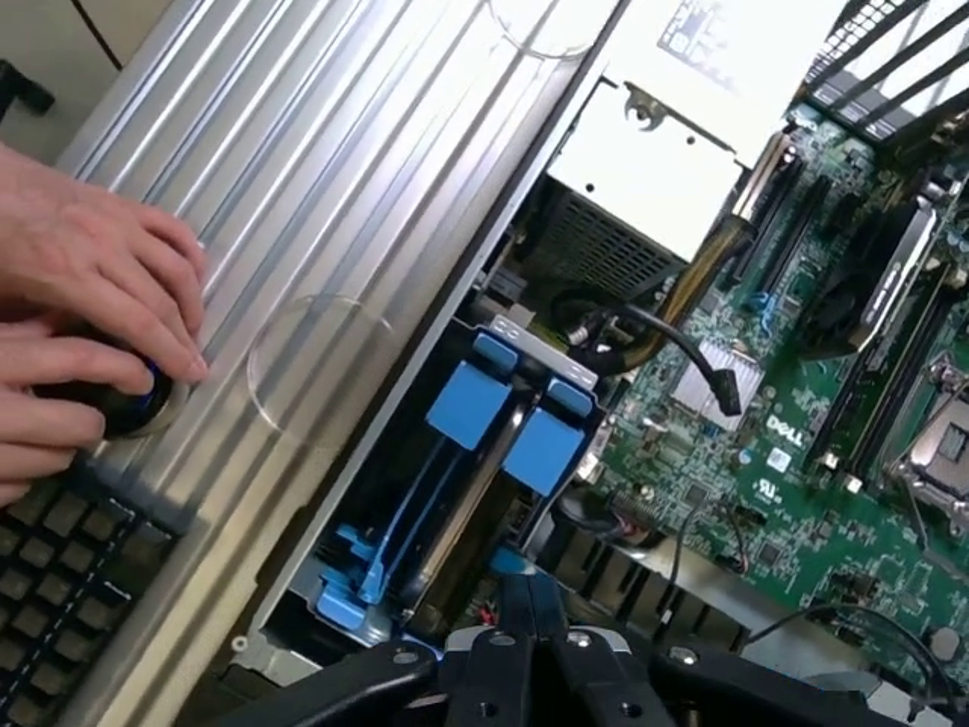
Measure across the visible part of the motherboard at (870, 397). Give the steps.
True span ≈ 26.6 cm
Endpoints: (762, 591), (962, 236)
Apparent span = √((962 - 762)² + (591 - 236)²) = 407 px
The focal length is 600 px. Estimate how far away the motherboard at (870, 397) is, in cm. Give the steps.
Depth = focal length × true span / apparent span = 600 × 26.6 / 407 = 39.2 cm
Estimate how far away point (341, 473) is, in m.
0.195
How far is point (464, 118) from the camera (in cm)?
39.1
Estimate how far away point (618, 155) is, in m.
0.218
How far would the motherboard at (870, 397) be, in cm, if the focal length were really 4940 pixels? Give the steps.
Depth = focal length × true span / apparent span = 4940 × 26.6 / 407 = 322.9 cm
